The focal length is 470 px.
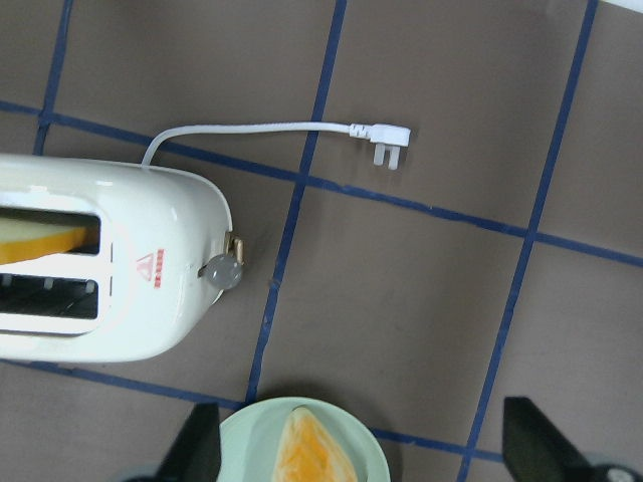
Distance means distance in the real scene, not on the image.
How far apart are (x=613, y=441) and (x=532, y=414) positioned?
477 millimetres

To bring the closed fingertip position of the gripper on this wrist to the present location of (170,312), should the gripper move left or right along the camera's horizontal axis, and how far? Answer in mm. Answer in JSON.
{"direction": "left", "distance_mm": 109}

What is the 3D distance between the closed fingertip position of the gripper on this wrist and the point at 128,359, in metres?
0.196

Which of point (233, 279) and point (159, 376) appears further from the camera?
point (159, 376)

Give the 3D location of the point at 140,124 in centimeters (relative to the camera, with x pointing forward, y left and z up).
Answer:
(43.5, 17.1, 11.1)

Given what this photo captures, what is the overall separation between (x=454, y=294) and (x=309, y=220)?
0.540 feet

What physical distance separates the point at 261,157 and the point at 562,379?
0.385m

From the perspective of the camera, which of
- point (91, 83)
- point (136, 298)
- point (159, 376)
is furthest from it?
point (159, 376)

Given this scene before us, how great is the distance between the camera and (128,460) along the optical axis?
1.531 feet

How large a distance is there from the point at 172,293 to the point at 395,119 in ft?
0.895

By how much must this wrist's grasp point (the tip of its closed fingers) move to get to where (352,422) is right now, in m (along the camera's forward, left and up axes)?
(0.296, -0.016, -0.118)

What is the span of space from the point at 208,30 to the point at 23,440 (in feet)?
1.431

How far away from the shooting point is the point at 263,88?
43.9cm

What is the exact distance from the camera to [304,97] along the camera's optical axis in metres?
0.443

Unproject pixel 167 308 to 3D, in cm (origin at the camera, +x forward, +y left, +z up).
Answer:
(29.4, 9.8, -4.2)

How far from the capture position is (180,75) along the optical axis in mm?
433

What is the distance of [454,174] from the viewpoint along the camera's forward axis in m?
0.459

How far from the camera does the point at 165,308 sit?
0.294 metres

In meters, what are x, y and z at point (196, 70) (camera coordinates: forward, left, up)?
(0.434, 0.118, 0.160)

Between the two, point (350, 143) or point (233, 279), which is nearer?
point (233, 279)

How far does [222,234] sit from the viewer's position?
38.2 centimetres

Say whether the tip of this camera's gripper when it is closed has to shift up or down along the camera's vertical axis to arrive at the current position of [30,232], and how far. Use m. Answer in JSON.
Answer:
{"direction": "up", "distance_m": 0.064}

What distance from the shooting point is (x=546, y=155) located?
18.25 inches

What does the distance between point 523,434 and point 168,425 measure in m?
0.417

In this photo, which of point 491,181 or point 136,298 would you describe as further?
point 491,181

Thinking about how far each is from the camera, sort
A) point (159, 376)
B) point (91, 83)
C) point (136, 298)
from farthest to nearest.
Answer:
point (159, 376), point (91, 83), point (136, 298)

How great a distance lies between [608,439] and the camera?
19.63 inches
